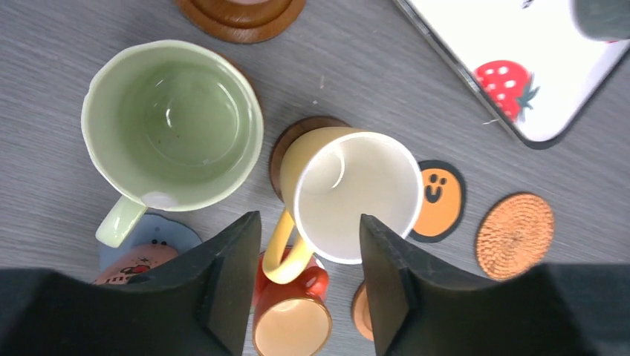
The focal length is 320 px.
How far does the orange coaster at (x=359, y=311) sit from the gripper fingertips (metres)? Round it. 0.22 meters
How far is the brown wooden coaster at (x=515, y=233) displaced sideways from the gripper fingers (metres)? Round it. 0.23 meters right
How far should the end effector advance along its axis to be level with the yellow cup at (x=351, y=176) (metres)? Round it. 0.10 meters
sideways move needed to align with the yellow cup at (x=351, y=176) (metres)? Round it. 0.03 meters right
Looking at this frame, how far are the fingertips from the dark brown coaster at (x=313, y=122) (metres)? Round it. 0.14 meters
